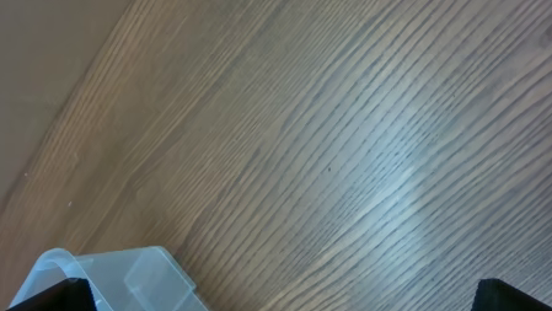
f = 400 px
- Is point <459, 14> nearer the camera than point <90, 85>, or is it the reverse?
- Point <459, 14> is the nearer one.
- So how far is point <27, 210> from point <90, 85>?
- approx 8.2 inches
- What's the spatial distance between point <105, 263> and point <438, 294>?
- About 12.0 inches.
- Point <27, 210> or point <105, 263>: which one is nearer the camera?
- The nearer one is point <105, 263>.
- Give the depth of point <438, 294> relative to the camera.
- Its depth is about 13.4 inches.
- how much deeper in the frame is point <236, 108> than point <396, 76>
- Just about 2.7 inches.
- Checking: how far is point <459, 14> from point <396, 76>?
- About 2.8 inches, straight-line.
